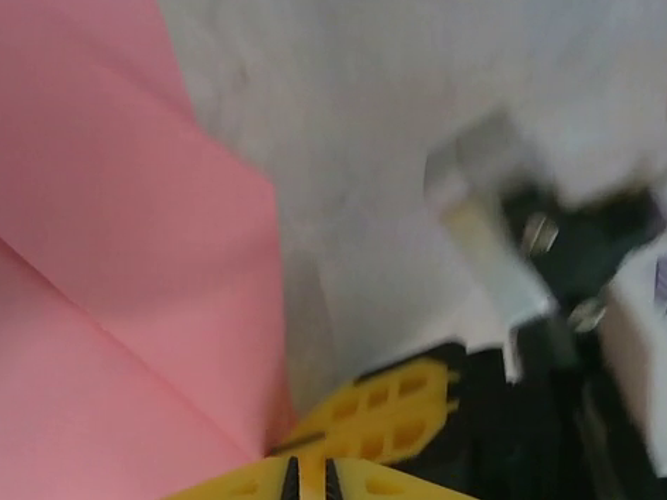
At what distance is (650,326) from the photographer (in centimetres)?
11.7

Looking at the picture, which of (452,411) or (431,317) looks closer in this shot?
(452,411)

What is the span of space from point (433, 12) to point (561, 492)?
17.3 cm

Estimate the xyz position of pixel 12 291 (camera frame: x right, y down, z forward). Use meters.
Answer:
(-0.067, 0.009, 0.112)

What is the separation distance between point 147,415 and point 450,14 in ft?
0.617

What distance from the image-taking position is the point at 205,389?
0.153 m

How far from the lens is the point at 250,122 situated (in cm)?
15.6

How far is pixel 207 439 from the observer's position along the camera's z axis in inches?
6.11

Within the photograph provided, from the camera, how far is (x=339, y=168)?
7.35 inches

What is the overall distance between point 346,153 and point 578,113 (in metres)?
0.223

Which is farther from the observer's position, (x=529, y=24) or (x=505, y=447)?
(x=529, y=24)

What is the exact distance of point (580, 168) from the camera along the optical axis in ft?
1.192

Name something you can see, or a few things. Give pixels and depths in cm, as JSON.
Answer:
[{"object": "paper", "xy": [47, 288], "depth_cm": 11.7}]

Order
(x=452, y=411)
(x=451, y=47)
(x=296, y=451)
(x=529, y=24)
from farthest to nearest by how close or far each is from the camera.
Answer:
(x=529, y=24) → (x=451, y=47) → (x=296, y=451) → (x=452, y=411)

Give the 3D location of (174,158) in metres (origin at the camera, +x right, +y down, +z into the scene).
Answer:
(-0.040, -0.023, 0.139)

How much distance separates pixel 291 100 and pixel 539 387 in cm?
10.6

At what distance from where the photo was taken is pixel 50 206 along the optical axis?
0.382ft

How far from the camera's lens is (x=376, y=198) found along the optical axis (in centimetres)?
20.4
